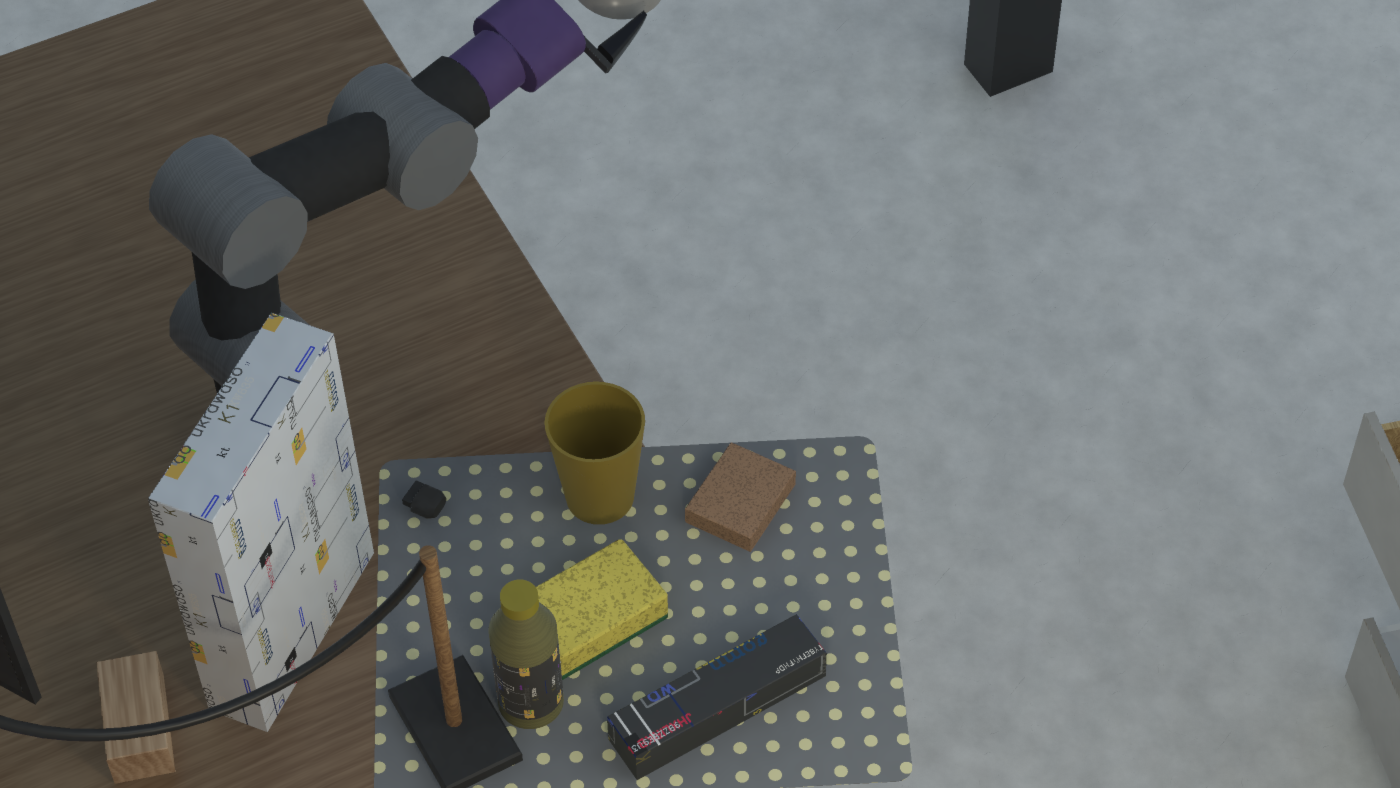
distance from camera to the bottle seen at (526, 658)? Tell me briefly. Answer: 2.21 metres or so.
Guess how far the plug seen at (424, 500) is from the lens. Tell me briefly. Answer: 2.42 metres.
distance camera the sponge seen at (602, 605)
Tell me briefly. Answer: Roughly 2.33 metres from the viewpoint.
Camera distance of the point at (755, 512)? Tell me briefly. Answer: Around 2.40 metres.
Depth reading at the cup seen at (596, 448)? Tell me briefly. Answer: Close to 2.43 metres.
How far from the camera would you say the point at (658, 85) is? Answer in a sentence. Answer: I'd estimate 3.95 metres.
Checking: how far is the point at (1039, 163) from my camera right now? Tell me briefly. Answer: About 3.86 metres from the camera.
